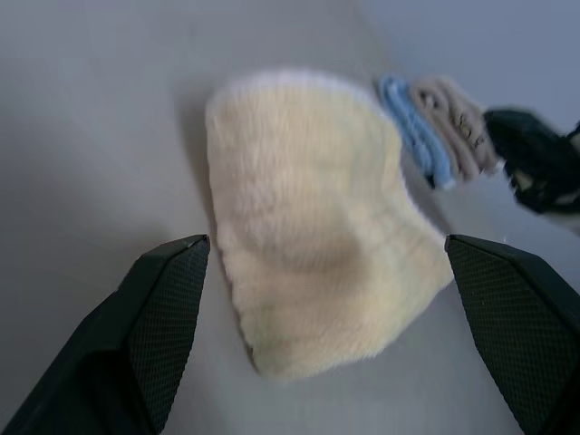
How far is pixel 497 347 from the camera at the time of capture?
0.078 meters

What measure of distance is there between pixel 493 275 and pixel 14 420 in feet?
0.302

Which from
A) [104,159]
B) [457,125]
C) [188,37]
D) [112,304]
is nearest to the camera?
[112,304]

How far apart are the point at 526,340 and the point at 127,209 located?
110 mm

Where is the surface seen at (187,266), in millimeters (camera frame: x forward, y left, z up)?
(85, 25, -11)

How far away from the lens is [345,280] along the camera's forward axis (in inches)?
5.22

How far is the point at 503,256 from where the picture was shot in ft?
0.256

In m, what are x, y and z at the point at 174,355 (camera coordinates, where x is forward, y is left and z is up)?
(0.075, 0.025, -0.029)

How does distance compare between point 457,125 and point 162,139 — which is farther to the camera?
point 457,125

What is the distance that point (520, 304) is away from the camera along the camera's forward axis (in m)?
0.070

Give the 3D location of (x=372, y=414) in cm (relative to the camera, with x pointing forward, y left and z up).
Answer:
(15.5, -3.6, -8.6)

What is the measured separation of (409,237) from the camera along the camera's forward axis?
0.195 metres

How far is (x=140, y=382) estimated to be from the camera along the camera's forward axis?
0.061 meters

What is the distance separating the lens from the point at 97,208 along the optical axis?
0.107 meters

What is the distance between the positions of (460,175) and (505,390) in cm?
36.0

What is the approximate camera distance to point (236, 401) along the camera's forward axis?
10.9 centimetres

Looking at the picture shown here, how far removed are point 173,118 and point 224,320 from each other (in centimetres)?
8.1

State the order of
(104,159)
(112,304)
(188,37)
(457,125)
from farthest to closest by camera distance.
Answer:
(457,125) > (188,37) > (104,159) > (112,304)

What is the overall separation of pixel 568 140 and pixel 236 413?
252 mm

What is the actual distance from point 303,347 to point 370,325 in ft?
0.086

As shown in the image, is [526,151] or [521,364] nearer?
[521,364]

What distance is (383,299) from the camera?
138mm

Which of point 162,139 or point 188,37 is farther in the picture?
point 188,37
